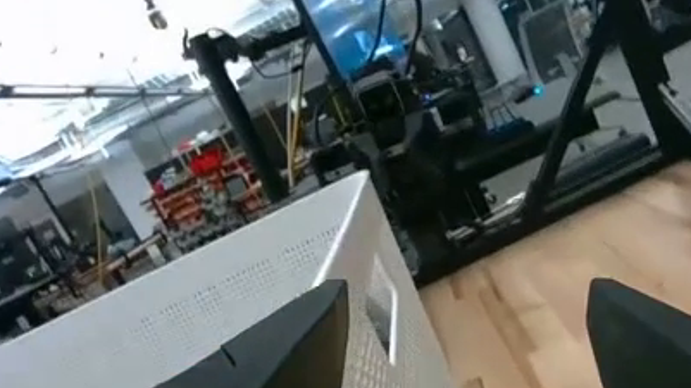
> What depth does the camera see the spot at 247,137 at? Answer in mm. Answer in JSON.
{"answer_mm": 1286}
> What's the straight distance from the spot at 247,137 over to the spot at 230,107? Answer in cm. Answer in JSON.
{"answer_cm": 7.3}
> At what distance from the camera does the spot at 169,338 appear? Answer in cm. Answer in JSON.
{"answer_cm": 44.2}
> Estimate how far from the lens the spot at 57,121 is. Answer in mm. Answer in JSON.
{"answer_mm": 4737}
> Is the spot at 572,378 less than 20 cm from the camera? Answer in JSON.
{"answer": false}
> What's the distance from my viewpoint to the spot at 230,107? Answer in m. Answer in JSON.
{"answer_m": 1.266}
